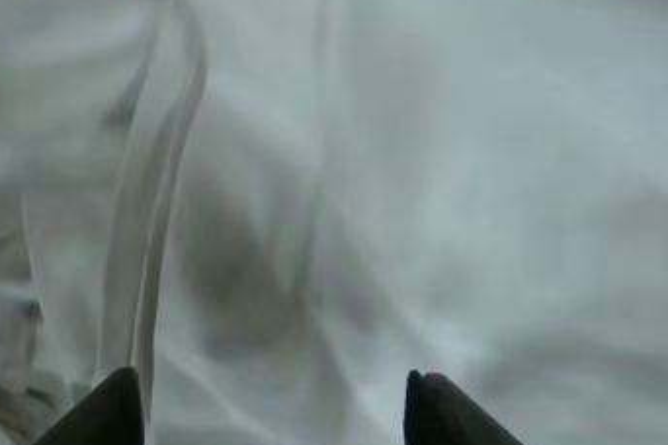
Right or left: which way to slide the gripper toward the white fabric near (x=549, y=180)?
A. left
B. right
B.

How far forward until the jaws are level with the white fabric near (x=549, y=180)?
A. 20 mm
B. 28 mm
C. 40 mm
C.

